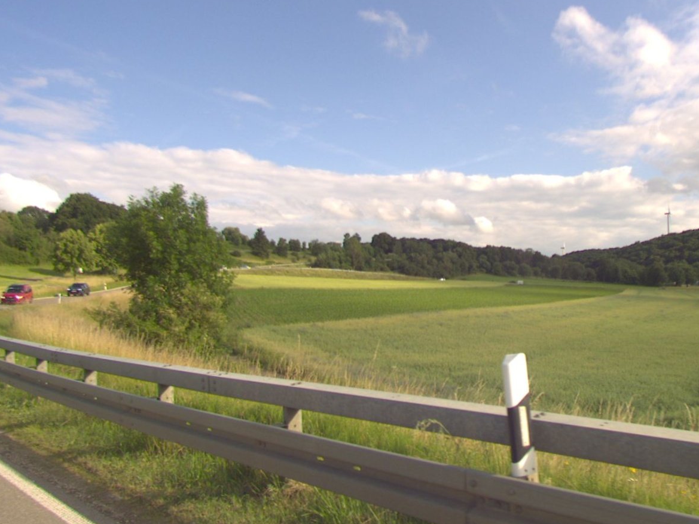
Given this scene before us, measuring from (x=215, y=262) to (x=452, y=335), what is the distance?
40.3 metres

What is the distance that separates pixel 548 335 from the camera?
240ft

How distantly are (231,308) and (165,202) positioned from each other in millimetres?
5286

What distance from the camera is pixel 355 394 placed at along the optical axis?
3299 centimetres

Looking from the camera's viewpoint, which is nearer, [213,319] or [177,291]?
[213,319]

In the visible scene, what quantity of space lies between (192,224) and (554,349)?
40.0 m

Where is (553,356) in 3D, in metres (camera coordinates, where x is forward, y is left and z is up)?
(51.44, -18.27, -8.25)

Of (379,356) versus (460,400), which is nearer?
(460,400)

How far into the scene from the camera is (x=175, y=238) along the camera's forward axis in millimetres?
26298

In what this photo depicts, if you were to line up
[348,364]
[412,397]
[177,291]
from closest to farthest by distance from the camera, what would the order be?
[177,291], [412,397], [348,364]

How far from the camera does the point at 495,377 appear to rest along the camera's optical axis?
37821mm

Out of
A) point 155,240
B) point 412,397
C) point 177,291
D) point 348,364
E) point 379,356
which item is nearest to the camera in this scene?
point 155,240

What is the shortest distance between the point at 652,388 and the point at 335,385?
18.8 metres

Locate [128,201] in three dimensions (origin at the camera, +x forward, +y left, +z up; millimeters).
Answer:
(27200, 9341, 2484)

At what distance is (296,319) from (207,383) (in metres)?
64.9

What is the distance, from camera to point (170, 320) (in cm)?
2487

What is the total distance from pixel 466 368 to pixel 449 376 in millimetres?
3704

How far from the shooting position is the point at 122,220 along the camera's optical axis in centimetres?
2605

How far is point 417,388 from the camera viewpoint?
3445 cm

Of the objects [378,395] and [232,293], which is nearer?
[232,293]

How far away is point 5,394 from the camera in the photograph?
9623 mm

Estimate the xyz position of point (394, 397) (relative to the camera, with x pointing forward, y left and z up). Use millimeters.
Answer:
(30414, -2350, -6767)

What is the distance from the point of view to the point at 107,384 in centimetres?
1170
